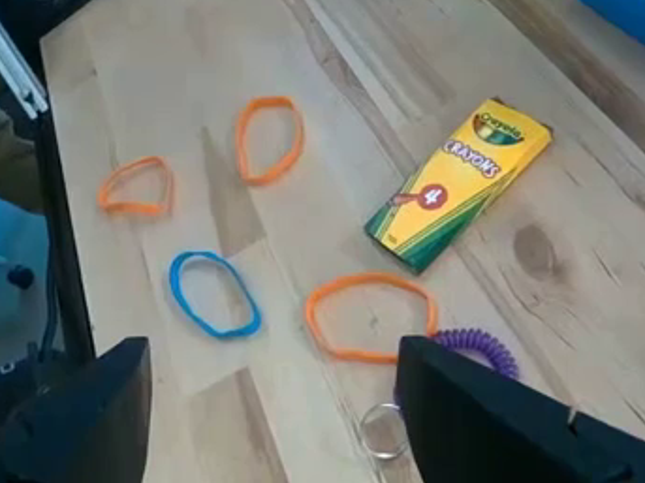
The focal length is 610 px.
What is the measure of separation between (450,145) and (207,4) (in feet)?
0.877

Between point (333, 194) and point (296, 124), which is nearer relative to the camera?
point (333, 194)

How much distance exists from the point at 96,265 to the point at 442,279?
0.234 m

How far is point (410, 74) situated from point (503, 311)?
0.161 metres

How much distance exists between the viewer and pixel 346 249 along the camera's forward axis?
0.344m

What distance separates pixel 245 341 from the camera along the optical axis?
1.113ft

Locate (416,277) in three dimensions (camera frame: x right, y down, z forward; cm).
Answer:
(4.7, 1.8, 32.2)

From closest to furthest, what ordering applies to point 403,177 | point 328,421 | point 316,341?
point 328,421 < point 316,341 < point 403,177

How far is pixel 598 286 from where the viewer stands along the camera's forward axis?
0.290m

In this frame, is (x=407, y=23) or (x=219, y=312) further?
(x=407, y=23)

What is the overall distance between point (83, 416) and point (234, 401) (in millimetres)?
265

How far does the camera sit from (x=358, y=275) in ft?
1.085

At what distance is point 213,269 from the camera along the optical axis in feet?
1.213

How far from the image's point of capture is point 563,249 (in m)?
0.303

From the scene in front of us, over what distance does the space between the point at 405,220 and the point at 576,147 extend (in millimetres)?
90

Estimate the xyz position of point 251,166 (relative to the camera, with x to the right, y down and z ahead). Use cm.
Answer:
(-4.7, -4.9, 39.7)

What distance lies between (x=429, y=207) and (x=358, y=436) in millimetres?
120

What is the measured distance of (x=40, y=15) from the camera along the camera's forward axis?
1.834ft

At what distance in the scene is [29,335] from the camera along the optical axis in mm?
1523

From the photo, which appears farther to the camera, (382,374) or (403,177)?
(403,177)

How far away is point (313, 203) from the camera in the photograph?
36.5cm

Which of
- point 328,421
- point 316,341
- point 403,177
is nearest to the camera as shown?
point 328,421

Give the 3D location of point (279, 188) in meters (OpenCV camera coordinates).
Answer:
(-0.028, -0.033, 0.380)
